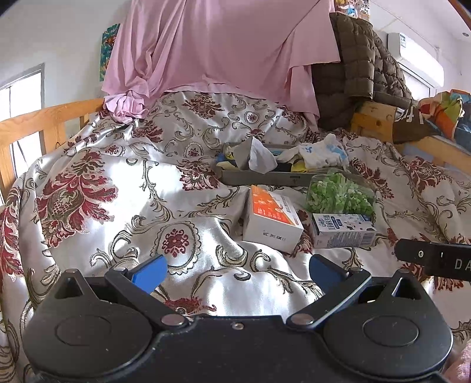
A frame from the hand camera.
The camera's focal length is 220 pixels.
If a hook dragged the small milk carton located at 343,230 horizontally until it lined up with the picture's centre, would it move right or left? left
Suppose the image is mirrored so that its left and right trade places. Is the small milk carton located at 343,230 then on the left or right side? left
